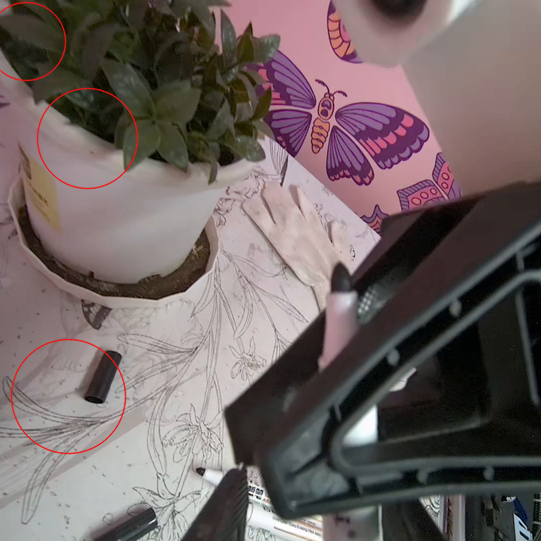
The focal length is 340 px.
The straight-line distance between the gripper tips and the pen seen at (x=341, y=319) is 5 cm.
